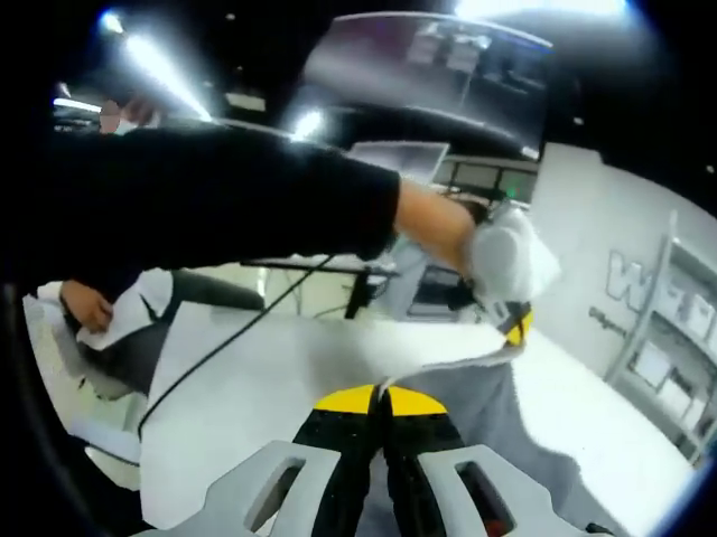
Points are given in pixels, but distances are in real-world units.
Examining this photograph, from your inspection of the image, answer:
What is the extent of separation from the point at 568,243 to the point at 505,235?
8.693 ft

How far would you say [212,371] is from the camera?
0.219 metres

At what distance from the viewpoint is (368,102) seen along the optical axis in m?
0.418

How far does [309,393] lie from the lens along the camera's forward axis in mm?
260

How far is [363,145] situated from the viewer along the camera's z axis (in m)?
0.565

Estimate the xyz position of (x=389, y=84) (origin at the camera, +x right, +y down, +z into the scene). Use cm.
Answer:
(3.3, -41.7, 38.2)

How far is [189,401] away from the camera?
167 mm

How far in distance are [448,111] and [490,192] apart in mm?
3623

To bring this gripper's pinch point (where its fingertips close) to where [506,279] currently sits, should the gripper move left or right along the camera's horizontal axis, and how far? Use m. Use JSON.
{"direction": "right", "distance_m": 0.092}

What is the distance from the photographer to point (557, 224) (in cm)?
198.0

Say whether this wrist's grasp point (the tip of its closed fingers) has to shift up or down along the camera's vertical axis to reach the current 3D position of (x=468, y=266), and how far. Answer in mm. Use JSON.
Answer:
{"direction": "up", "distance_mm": 67}

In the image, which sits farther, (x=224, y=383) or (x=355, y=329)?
(x=355, y=329)

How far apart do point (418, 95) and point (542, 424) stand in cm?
67.9

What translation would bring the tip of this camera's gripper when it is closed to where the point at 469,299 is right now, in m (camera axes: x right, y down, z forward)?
(0.091, -0.033, 0.111)

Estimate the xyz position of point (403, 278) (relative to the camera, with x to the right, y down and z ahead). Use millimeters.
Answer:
(289, -7, 2281)

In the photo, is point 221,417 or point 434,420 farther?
point 221,417

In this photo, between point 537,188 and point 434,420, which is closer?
point 434,420

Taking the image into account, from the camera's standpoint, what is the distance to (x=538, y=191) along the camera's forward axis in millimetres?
2123

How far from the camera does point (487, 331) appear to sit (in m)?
0.660

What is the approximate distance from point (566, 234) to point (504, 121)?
2.428 m

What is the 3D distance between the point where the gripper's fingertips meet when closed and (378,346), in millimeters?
295

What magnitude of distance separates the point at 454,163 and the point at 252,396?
15.325 ft

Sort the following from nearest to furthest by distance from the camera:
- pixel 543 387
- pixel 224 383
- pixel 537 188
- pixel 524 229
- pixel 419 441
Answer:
pixel 419 441
pixel 524 229
pixel 224 383
pixel 543 387
pixel 537 188

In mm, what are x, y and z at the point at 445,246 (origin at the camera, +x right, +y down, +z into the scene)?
(69, -31, 221)

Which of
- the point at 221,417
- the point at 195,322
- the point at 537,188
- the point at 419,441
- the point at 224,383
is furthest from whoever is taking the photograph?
the point at 537,188

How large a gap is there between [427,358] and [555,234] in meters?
2.533

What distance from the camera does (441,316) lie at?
2540mm
